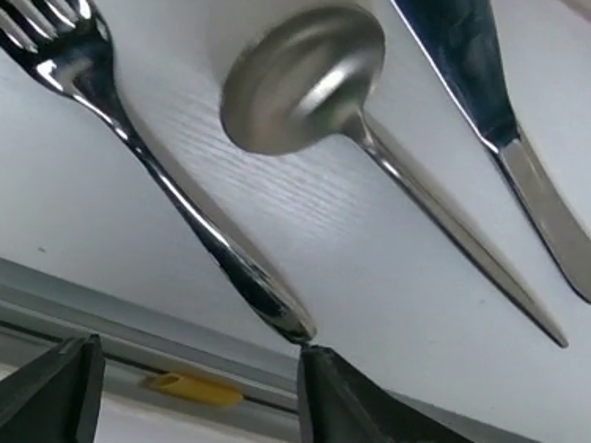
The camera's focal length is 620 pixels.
### How far should the hand move laterally to line up with the fork, in mm?
For the fork: 35 millimetres left.

### Project the fingertip-to-fork vector onto the approach axis: how long is it, in mm?
About 70 millimetres, forward only.

